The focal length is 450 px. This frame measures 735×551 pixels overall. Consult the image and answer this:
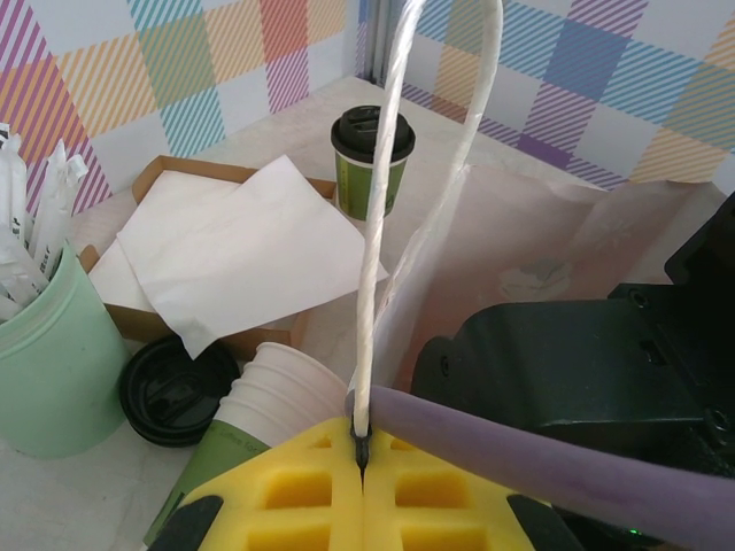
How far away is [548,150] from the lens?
732 mm

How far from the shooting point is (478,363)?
0.122 m

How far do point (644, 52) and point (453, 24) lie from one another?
0.282 m

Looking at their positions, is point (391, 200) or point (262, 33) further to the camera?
point (262, 33)

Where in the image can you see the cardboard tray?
(208,170)

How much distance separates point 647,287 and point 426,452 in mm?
103

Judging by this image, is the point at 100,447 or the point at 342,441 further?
the point at 100,447

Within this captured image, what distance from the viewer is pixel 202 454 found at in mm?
285

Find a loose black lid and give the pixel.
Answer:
(172, 390)

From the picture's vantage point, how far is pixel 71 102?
45.3 centimetres

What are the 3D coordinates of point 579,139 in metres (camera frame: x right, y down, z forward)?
(0.336, -0.212, 0.690)

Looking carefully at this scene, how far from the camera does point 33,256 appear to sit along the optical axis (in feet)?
0.919

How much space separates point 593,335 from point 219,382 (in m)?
0.320

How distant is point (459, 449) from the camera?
0.211ft

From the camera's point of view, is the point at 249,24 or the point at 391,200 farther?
the point at 249,24

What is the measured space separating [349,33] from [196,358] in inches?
24.05

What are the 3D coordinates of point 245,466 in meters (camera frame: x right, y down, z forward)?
(-0.019, 0.031, 0.072)

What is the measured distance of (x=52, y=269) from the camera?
0.917 feet

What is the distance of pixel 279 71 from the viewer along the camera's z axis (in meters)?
0.661
